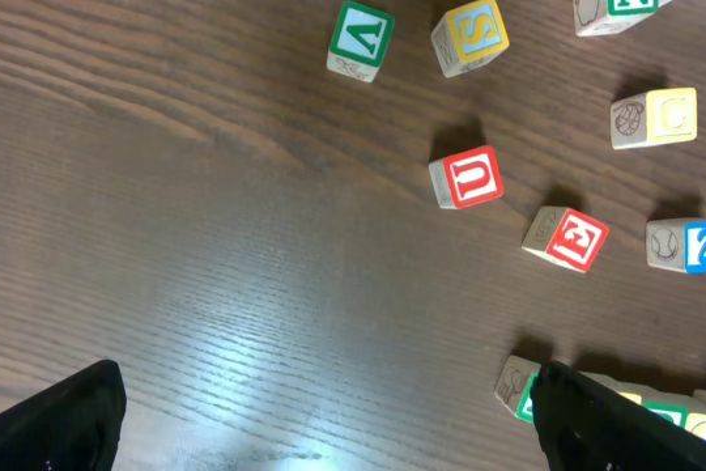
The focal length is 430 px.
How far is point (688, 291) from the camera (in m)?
0.28
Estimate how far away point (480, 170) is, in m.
0.24
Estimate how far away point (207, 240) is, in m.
0.27
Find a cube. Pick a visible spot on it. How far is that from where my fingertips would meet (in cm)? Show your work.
Where the fingertips would meet: at (320, 386), depth ≈ 9.5 cm
Cube: at (357, 50), depth ≈ 23.3 cm
Ahead = object depth − fingertip depth = 23.3 − 9.5 = 13.8 cm
Right of the fingertips ≈ 1.9 cm
Down from the fingertips ≈ -13.6 cm
Straight-line distance = √(ahead² + right² + down²) = √(13.8² + 1.9² + (-13.6)²) = 19.5 cm
